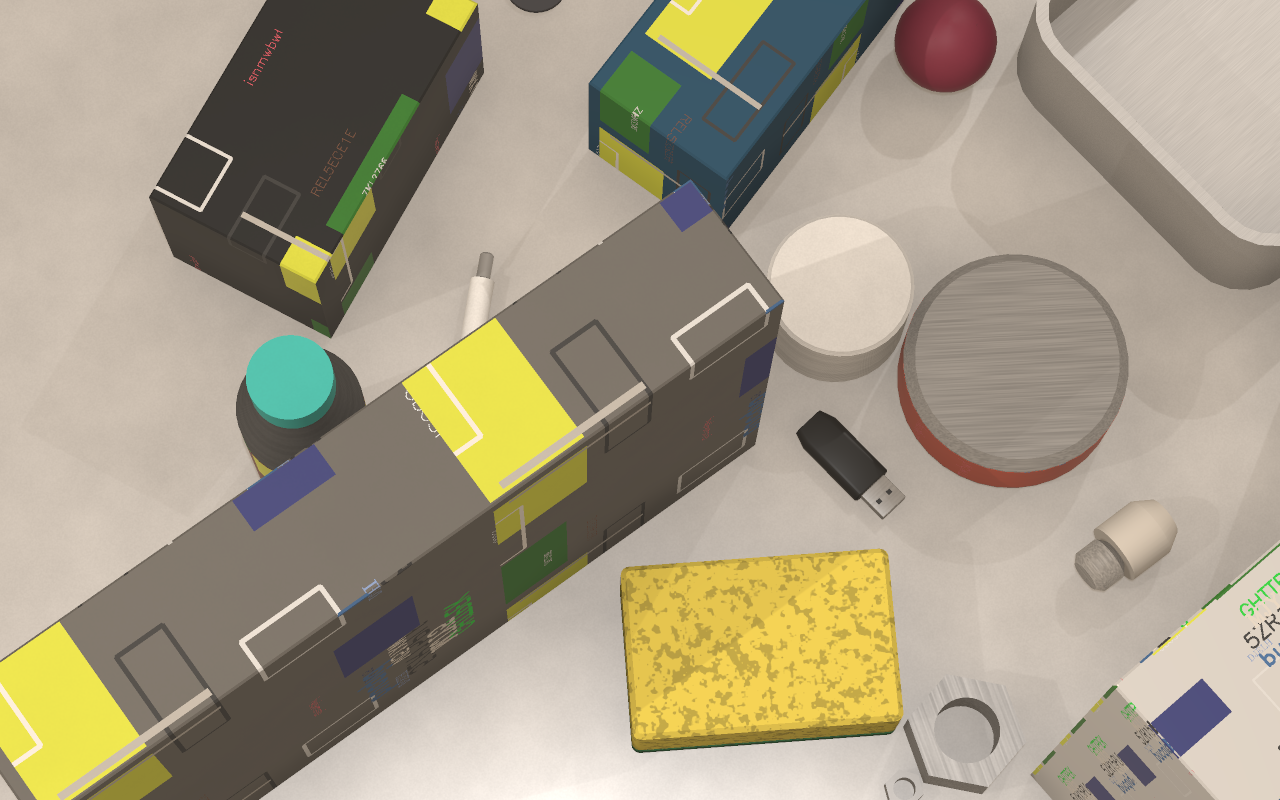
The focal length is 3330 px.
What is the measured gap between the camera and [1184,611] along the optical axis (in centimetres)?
126.3

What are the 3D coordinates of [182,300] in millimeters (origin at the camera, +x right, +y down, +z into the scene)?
(-177, -38, 1288)

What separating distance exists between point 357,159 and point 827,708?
265 mm

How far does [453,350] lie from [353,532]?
6.8 centimetres

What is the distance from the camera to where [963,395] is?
1247mm

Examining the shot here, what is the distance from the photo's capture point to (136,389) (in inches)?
50.34

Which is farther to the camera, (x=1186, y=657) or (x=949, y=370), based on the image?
(x=949, y=370)

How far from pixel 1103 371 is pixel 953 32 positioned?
0.471 ft

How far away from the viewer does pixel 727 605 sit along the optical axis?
4.019 ft

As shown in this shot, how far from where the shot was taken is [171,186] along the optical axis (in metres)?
1.219

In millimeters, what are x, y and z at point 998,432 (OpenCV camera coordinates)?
(134, 12, 1243)

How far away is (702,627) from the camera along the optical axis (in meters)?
1.223

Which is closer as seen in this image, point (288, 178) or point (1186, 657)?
point (1186, 657)

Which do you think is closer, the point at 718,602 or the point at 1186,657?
the point at 1186,657

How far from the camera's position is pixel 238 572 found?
1.057 metres

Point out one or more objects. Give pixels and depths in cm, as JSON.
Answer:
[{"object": "box", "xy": [317, 146], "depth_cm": 122.3}, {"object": "cylinder", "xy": [840, 297], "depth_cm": 124.9}]

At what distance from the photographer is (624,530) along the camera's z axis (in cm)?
125.2

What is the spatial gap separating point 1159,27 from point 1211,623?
34.3cm
